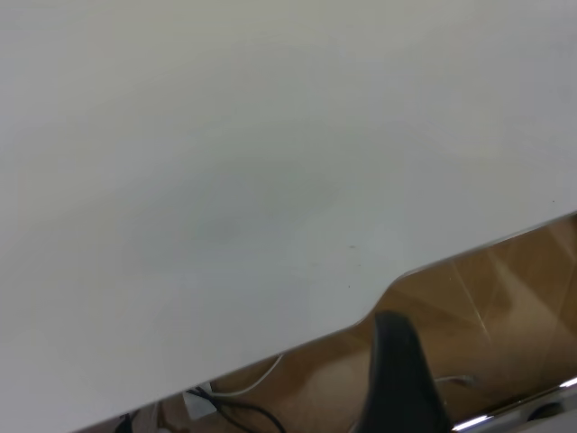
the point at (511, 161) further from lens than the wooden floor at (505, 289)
no
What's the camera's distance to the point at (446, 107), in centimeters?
47.6 cm
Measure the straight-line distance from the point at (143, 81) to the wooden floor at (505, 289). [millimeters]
1025 mm
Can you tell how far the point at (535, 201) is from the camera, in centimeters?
45.2 cm
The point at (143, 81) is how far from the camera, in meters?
0.486 m
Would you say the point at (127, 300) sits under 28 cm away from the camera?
no
